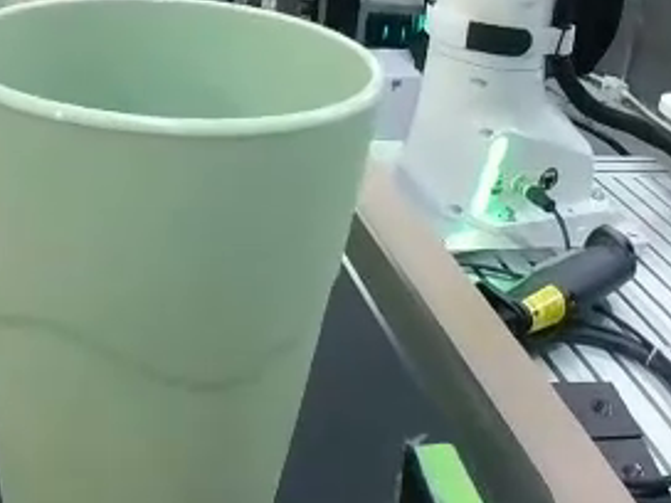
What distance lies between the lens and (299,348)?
0.570 ft

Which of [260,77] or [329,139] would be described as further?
[260,77]

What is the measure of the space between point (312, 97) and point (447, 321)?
223 mm

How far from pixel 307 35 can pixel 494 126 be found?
64.1 centimetres

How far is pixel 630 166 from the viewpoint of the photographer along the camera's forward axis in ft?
3.438

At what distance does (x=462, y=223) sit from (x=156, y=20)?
0.644 metres

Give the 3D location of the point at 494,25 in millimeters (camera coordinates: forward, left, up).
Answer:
(751, -142, 192)

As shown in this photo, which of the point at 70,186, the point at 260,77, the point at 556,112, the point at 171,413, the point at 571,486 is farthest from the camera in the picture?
the point at 556,112

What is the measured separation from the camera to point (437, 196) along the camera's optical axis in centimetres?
84.0

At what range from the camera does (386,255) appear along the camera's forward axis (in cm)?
41.8

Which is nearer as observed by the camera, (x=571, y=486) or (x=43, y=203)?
(x=43, y=203)

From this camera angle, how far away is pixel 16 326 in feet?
0.514

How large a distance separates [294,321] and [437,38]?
0.655 m

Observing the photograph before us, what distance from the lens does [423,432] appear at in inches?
12.72

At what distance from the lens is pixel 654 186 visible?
101.0 cm

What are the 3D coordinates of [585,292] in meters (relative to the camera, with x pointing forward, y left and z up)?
(0.683, -0.197, -0.033)

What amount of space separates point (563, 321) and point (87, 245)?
58.7cm

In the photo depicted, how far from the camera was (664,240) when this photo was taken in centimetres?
87.9

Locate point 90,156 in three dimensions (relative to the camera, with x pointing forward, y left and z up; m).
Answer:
(0.132, 0.037, 0.014)

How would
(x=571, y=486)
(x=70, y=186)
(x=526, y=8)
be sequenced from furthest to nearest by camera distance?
1. (x=526, y=8)
2. (x=571, y=486)
3. (x=70, y=186)

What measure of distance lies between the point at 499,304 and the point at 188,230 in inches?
20.55

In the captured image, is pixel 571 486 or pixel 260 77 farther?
pixel 571 486

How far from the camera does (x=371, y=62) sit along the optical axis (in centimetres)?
18.0
